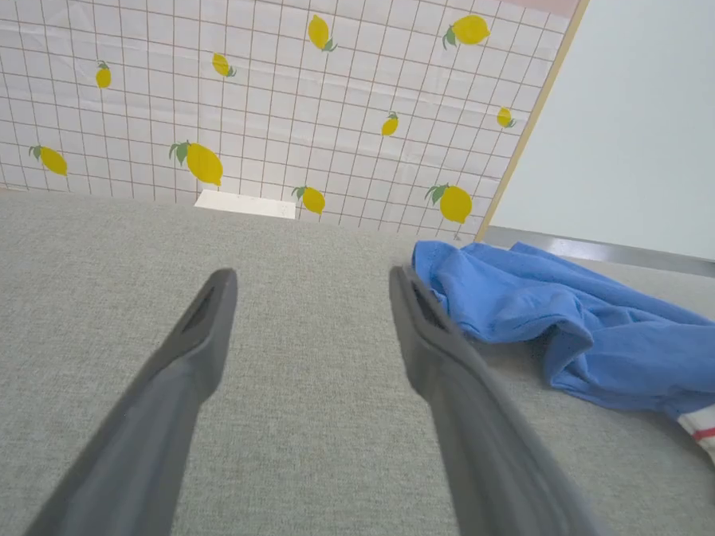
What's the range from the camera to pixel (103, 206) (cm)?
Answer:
33.8 cm
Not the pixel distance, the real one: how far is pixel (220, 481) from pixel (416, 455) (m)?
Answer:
0.096 m
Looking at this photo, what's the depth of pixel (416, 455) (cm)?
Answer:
20.4 cm
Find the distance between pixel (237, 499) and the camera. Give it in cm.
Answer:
16.4 cm
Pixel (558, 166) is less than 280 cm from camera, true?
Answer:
Yes
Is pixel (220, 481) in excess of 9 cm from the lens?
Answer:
Yes
